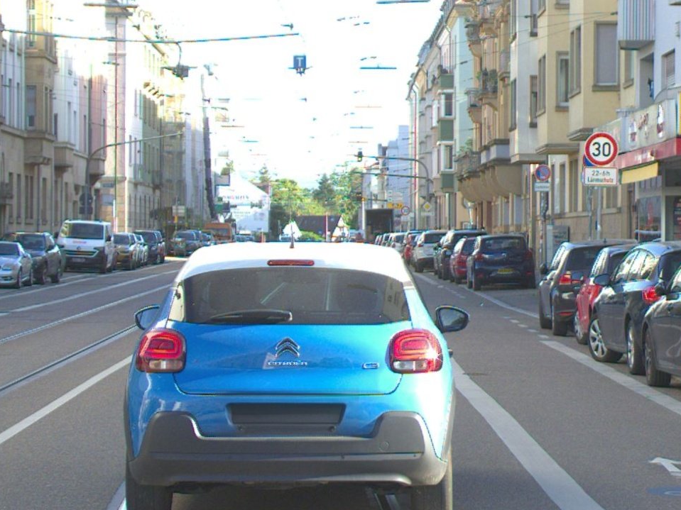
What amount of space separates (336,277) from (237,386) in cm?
78

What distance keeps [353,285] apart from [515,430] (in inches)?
282

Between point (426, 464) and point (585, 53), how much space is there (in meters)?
64.0

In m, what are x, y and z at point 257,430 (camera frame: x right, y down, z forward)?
(-0.40, 0.84, 11.72)

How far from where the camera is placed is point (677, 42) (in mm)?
57158

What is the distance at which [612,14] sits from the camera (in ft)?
211

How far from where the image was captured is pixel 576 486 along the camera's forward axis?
49.0 feet

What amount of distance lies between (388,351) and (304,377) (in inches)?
16.8

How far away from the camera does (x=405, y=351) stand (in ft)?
38.8

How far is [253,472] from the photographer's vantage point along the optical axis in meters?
11.6

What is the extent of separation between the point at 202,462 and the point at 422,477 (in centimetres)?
106

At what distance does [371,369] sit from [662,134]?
40.4m

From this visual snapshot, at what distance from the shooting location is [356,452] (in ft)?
38.3

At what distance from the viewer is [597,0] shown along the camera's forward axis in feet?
217

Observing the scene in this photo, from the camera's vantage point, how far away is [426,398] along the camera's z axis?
11.8 metres

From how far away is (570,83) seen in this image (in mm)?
74805

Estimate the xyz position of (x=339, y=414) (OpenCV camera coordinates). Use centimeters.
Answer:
(0, 77, 1173)

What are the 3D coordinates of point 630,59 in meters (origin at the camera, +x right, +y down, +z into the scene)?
(7.70, -5.16, 64.33)
